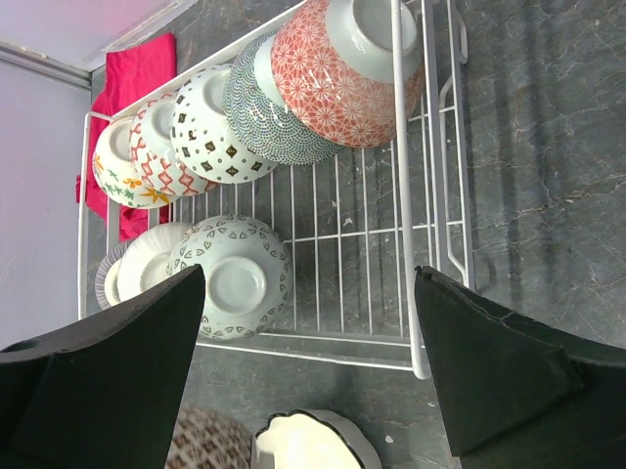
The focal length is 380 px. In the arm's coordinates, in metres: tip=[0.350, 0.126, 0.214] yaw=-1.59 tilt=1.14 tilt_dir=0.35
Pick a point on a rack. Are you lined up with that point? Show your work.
Rack: at (350, 315)
Going straight down, the gripper lands at: (464, 280)
Error right in the picture ≈ -0.110 m
Error up in the picture ≈ -0.032 m
Picture right, in the arm's axes = (cos(yaw), sin(yaw)) = (cos(-1.59), sin(-1.59)) = (-0.019, -1.000)
Picture up, in the arm's axes = (-sin(yaw), cos(yaw)) = (1.000, -0.019)
Move = error right × picture right + error up × picture up = -0.110 × (-0.019, -1.000) + (-0.032) × (1.000, -0.019) = (-0.030, 0.111) m
Target = tip + move = (0.350, 0.126) + (-0.030, 0.111) = (0.320, 0.237) m
Length of the move = √((-0.030)² + 0.111²) = 0.115 m
Lined up (within 0.02 m)? 0.115 ≥ 0.02, so no
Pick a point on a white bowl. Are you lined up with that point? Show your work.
White bowl: at (161, 171)
Going straight down, the gripper lands at: (464, 280)
Error right in the picture ≈ -0.248 m
Error up in the picture ≈ 0.108 m
Picture right, in the arm's axes = (cos(yaw), sin(yaw)) = (cos(-1.59), sin(-1.59)) = (-0.019, -1.000)
Picture up, in the arm's axes = (-sin(yaw), cos(yaw)) = (1.000, -0.019)
Move = error right × picture right + error up × picture up = -0.248 × (-0.019, -1.000) + 0.108 × (1.000, -0.019) = (0.113, 0.246) m
Target = tip + move = (0.350, 0.126) + (0.113, 0.246) = (0.463, 0.372) m
Length of the move = √(0.113² + 0.246²) = 0.271 m
Lined up (within 0.02 m)? 0.271 ≥ 0.02, so no
